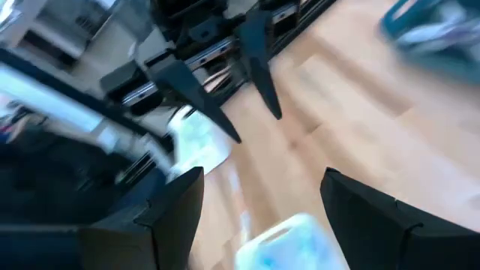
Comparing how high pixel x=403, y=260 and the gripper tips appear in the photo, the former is lower.
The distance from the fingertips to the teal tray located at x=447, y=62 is 0.44 metres.
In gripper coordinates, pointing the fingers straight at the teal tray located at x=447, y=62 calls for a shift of 0.32 metres to the right and 0.03 metres up.
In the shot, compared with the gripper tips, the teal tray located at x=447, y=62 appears higher.
